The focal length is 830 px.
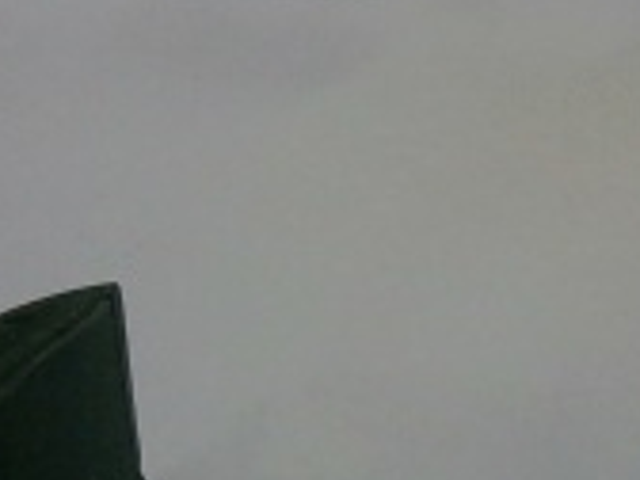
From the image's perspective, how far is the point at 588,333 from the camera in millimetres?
208

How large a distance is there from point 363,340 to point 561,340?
5.1 centimetres

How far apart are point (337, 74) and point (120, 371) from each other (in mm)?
236

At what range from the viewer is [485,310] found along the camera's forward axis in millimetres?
215

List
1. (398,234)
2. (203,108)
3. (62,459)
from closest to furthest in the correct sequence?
1. (62,459)
2. (398,234)
3. (203,108)

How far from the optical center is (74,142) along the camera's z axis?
0.27 metres

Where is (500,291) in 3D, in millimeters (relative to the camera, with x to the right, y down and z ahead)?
(49, 14, 221)

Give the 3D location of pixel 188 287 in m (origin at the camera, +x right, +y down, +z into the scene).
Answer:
(-0.033, 0.013, 0.222)

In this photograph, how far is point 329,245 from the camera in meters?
0.24

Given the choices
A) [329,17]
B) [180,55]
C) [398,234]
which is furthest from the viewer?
[329,17]

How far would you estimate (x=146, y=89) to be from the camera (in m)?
0.30

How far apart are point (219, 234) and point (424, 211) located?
6.0cm

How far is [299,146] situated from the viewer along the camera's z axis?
273mm

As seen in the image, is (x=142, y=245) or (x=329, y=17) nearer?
(x=142, y=245)

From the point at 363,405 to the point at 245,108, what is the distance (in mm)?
134

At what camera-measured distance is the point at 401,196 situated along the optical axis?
254 mm

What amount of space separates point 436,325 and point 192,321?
6.1cm

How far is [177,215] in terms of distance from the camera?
24.5 cm

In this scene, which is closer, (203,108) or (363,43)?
(203,108)

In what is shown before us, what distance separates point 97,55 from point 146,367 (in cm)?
15.5

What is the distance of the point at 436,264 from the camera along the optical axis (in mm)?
229

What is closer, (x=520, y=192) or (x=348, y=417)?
(x=348, y=417)

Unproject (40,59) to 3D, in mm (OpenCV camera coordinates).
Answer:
(-95, -62, 312)
